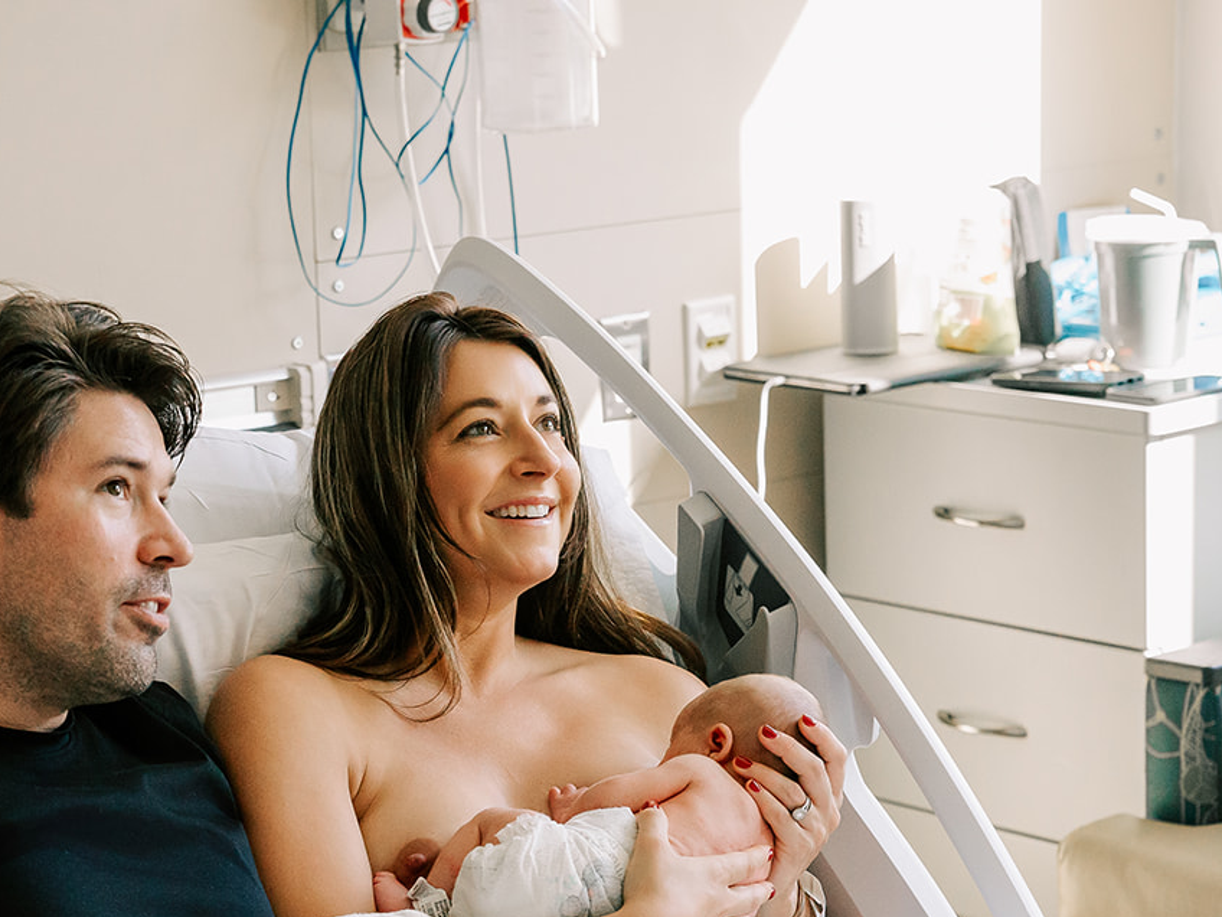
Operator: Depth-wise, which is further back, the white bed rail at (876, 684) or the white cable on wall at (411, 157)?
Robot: The white cable on wall lies farther out.
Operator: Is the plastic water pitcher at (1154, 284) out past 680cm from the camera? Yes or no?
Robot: No
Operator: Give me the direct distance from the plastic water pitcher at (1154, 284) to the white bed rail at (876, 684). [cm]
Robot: Around 114cm, point to point.
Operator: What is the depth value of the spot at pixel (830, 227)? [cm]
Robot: About 397cm from the camera.
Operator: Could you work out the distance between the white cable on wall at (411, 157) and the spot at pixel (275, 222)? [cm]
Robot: Just about 20cm.
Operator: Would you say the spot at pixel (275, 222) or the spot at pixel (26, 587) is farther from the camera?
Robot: That's the spot at pixel (275, 222).
